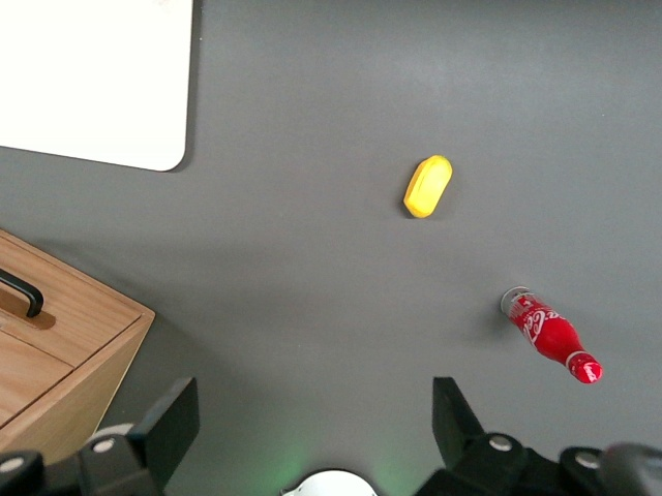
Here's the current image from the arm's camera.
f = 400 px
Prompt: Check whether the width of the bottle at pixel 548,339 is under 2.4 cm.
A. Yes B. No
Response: B.

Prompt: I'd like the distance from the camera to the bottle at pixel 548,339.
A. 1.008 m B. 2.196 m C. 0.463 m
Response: C.

